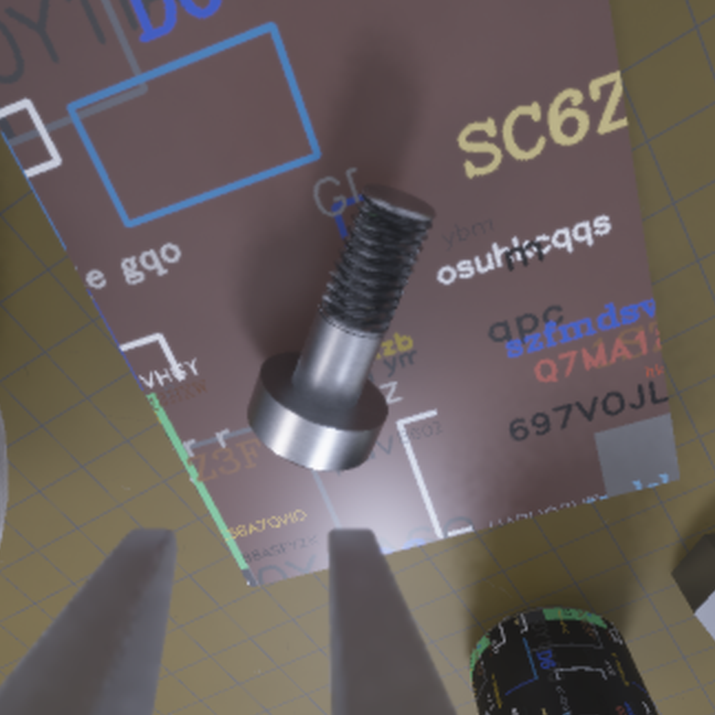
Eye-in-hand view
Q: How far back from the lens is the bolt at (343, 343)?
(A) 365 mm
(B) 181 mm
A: B
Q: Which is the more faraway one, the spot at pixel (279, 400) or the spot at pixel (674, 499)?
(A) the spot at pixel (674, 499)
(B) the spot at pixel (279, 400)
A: A
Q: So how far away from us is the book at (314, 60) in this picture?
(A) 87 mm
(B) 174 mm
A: B
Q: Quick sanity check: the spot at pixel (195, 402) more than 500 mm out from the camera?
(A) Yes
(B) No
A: B
